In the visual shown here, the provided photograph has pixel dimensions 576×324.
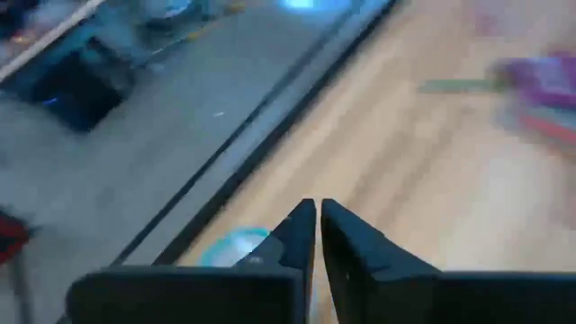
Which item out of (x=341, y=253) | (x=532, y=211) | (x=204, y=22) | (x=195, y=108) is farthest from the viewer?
(x=204, y=22)

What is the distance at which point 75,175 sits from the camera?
6.125ft

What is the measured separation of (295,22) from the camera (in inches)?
75.27

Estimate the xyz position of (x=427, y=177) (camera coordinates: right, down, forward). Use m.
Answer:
(0.148, 0.015, 0.312)

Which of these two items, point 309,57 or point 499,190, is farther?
point 309,57

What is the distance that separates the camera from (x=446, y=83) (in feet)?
1.200

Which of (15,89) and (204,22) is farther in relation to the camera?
(204,22)

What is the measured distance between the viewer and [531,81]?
323mm

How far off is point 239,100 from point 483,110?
148.6cm

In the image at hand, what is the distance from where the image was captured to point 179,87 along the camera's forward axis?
1991 mm

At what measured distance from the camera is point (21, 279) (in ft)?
5.027

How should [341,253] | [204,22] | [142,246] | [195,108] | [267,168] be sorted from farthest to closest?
[204,22], [195,108], [142,246], [267,168], [341,253]

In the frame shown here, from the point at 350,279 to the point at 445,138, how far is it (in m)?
0.310

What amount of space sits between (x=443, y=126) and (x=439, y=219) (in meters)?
0.115

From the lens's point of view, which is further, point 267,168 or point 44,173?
point 44,173

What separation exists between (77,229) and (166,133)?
71.4 centimetres

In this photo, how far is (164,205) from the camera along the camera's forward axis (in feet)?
4.751

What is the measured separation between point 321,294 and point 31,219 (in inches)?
87.59

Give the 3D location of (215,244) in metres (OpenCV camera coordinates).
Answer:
(-0.094, 0.101, 0.365)

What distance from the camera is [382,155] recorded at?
1.135 ft

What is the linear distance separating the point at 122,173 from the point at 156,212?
0.454 meters

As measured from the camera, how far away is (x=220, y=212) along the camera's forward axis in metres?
0.390

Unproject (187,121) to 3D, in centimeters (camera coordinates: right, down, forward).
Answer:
(-62.1, -26.1, 175.7)
